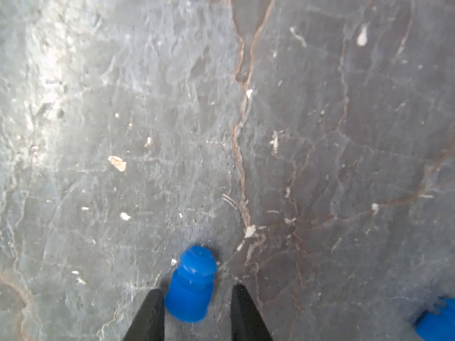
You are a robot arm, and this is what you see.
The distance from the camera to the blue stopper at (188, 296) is four inches.
